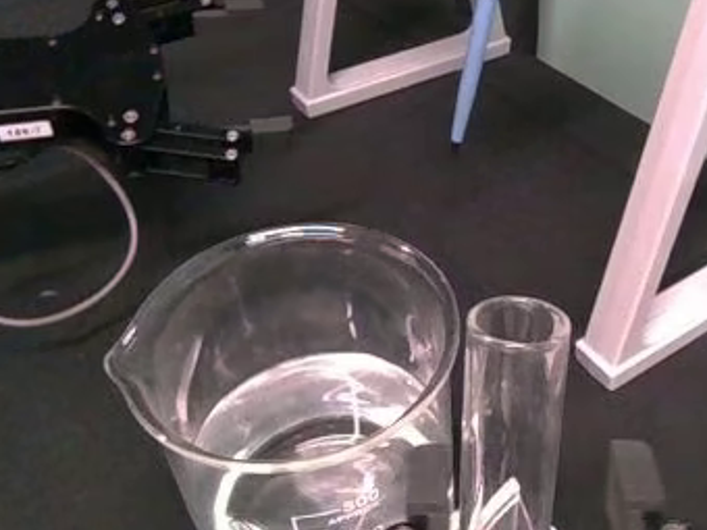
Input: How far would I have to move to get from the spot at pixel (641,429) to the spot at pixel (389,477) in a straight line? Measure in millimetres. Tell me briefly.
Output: They're about 163 millimetres apart.
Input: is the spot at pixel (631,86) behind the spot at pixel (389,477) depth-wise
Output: yes
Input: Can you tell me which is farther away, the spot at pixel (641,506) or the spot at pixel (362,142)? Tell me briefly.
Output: The farther one is the spot at pixel (362,142).
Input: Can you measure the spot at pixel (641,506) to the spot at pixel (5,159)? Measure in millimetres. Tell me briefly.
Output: My estimate is 321 millimetres.
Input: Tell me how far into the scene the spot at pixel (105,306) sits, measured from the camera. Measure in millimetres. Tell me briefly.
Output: Around 427 millimetres.
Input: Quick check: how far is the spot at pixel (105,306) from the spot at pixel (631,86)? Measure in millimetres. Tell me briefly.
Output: Somewhere around 705 millimetres.
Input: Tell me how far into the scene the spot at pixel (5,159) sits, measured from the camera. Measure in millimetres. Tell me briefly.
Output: 376 millimetres.
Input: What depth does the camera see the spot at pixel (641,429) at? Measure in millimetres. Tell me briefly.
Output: Depth: 340 millimetres.
